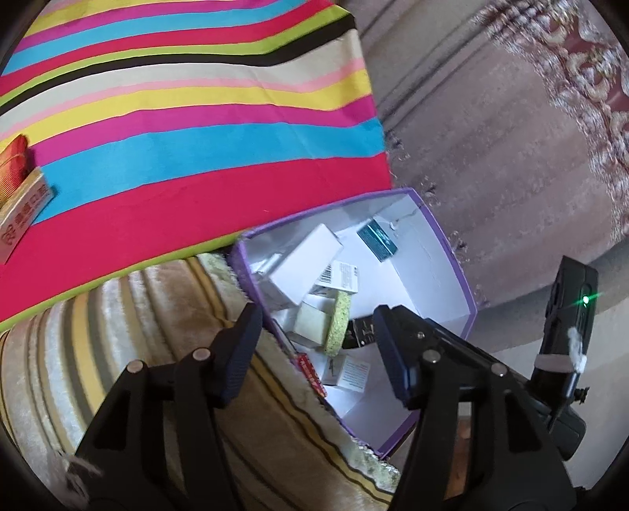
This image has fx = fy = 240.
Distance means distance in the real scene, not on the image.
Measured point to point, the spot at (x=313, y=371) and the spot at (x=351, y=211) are 20.1 centimetres apart.
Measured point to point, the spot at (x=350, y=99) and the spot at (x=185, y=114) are 26.3 centimetres apart.
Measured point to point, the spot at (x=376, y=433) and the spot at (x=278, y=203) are 25.6 centimetres apart.
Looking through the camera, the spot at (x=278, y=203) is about 22.0 centimetres away.
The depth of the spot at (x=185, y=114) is 20.5 centimetres.
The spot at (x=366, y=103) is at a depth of 34.2 centimetres.
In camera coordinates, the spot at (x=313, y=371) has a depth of 23.4 centimetres.
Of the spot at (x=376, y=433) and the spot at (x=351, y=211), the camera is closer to the spot at (x=376, y=433).
